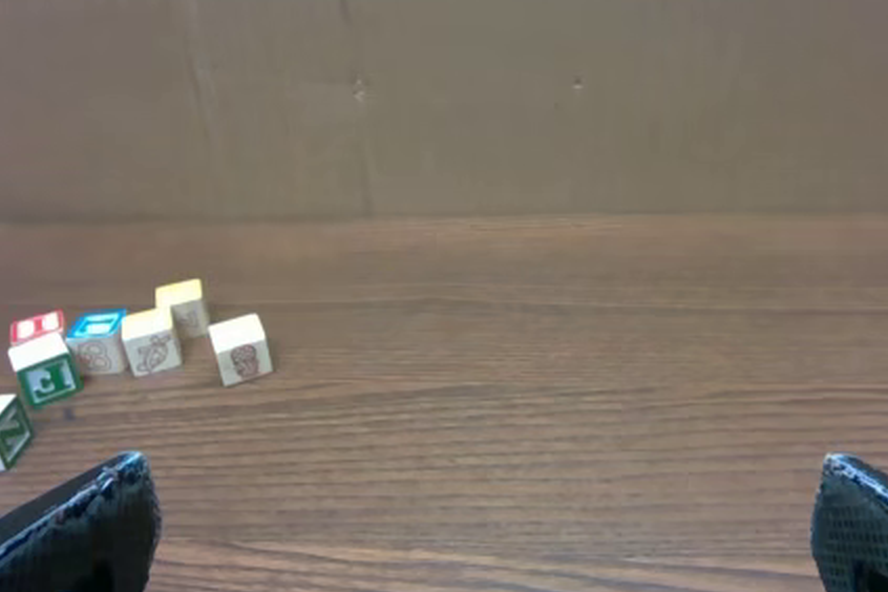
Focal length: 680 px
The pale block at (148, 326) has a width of 3.1 cm.
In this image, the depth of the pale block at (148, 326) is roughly 43.6 cm.
